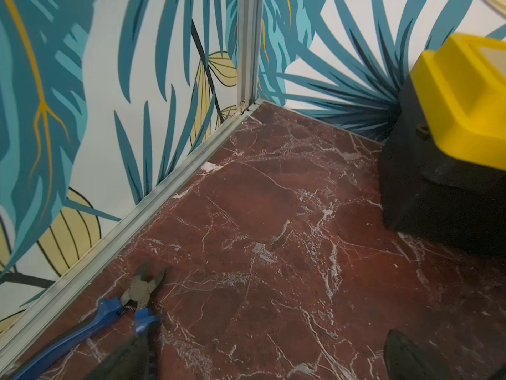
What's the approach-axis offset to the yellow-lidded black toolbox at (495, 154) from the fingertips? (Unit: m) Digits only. 0.13
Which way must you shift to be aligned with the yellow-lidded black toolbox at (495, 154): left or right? right
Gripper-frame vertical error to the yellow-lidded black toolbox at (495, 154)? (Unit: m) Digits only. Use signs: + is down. -0.03
